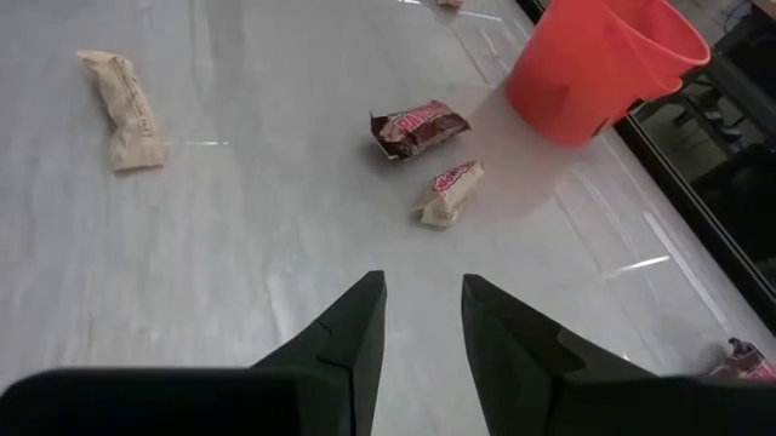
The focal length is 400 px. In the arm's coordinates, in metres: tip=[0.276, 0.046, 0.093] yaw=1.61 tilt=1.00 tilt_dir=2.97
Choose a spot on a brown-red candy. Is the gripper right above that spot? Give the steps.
Brown-red candy: pixel (417, 128)
Going straight down, the gripper lands at: (344, 375)
Error right in the image ≈ 0.036 m
Error up in the image ≈ 0.161 m
Image right, in the arm's axes = (cos(yaw), sin(yaw)) = (cos(1.61), sin(1.61)) = (-0.039, 0.999)
Image up, in the arm's axes = (-sin(yaw), cos(yaw)) = (-0.999, -0.039)
Move = error right × image right + error up × image up = 0.036 × (-0.039, 0.999) + 0.161 × (-0.999, -0.039) = (-0.162, 0.030) m
Goal = tip + move = (0.276, 0.046) + (-0.162, 0.030) = (0.114, 0.076) m
Length of the move = √((-0.162)² + 0.030²) = 0.165 m
Lined up (within 0.02 m)? 0.165 ≥ 0.02, so no
